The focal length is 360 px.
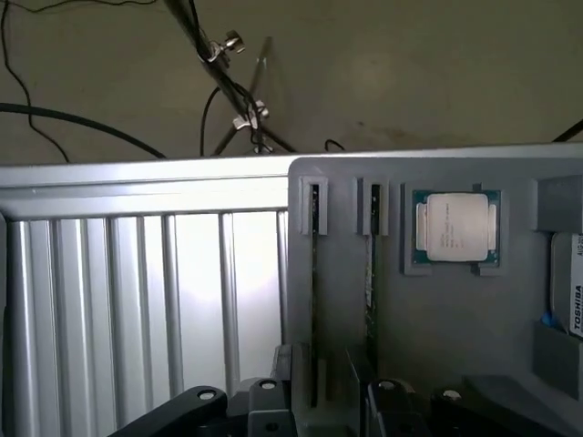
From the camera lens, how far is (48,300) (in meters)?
0.248

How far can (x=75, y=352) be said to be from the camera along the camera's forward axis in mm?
248

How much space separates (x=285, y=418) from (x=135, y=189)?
0.674 ft

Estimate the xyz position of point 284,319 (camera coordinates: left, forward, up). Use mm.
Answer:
(4, 245, -66)

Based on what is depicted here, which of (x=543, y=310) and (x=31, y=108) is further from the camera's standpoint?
(x=31, y=108)

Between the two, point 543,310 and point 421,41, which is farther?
point 421,41

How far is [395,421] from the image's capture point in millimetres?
81

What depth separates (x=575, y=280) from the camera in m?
0.204

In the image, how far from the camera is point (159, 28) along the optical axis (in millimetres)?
1101

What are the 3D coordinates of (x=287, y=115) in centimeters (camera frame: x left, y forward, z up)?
(1.0, 110.2, 33.1)

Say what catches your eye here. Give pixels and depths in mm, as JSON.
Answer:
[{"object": "grey holder", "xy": [455, 319], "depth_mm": 233}, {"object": "ram", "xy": [369, 274], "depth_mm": 225}, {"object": "table", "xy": [138, 291], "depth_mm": 247}]

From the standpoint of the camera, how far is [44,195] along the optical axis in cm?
24.6

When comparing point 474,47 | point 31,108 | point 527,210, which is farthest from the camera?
point 474,47

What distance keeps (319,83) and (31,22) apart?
0.923m

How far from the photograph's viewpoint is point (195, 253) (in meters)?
0.247

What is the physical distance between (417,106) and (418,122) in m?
0.048

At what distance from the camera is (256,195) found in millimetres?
244

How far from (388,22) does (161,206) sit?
112.0 centimetres
